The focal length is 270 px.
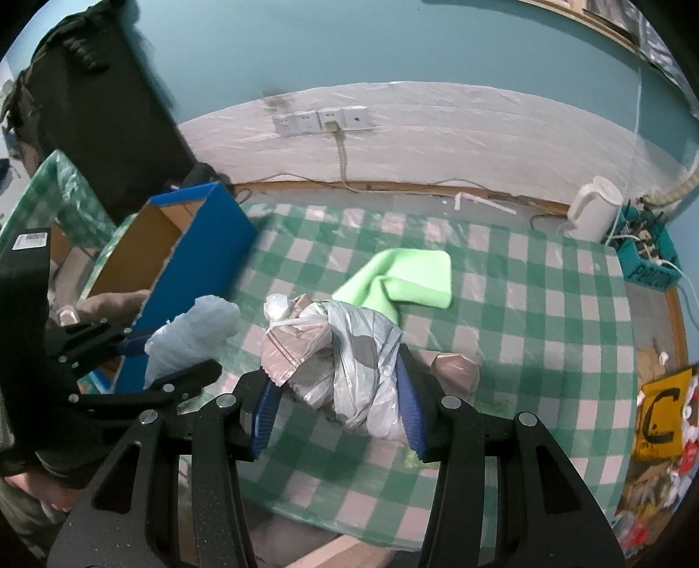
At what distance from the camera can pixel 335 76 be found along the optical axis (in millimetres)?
618

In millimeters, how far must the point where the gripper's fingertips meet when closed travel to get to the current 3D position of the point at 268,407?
54

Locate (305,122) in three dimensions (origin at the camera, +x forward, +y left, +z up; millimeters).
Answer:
(788, 108, 538)

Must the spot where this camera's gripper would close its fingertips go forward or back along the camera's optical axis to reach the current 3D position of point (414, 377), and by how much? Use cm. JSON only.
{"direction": "back", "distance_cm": 4.0}

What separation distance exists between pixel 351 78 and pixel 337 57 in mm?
80

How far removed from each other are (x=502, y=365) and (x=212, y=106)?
1135 millimetres

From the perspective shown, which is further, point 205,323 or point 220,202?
point 220,202

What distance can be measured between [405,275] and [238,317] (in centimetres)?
21.7

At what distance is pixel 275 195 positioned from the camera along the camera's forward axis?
108.3 cm

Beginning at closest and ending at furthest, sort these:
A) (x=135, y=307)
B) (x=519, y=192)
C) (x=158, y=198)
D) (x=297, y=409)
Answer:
1. (x=297, y=409)
2. (x=135, y=307)
3. (x=158, y=198)
4. (x=519, y=192)

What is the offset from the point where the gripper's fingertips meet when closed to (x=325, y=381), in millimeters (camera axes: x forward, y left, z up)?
(-31, 6, -1)

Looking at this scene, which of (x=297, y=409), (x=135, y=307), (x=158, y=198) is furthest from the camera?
(x=158, y=198)

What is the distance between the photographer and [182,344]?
0.16 metres

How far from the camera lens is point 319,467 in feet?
0.75

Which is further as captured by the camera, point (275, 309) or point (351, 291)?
point (351, 291)

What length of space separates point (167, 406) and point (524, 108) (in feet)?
3.00

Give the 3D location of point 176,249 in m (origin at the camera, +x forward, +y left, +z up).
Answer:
(0.272, 0.187, 0.039)

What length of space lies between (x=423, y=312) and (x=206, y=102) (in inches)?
41.15

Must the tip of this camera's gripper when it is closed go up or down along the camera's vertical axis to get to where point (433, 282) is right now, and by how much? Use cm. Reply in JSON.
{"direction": "up", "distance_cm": 3.7}

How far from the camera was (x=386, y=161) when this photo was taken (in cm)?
84.6

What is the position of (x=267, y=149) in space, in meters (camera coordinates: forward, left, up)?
(0.930, 0.272, 0.518)

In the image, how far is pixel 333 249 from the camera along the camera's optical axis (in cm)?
36.9

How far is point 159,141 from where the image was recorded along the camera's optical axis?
82.9 centimetres

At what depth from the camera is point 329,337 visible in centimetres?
10.2

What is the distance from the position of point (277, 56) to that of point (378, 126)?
39.5cm

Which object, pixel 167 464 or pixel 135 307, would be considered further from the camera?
pixel 135 307

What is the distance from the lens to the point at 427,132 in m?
0.70
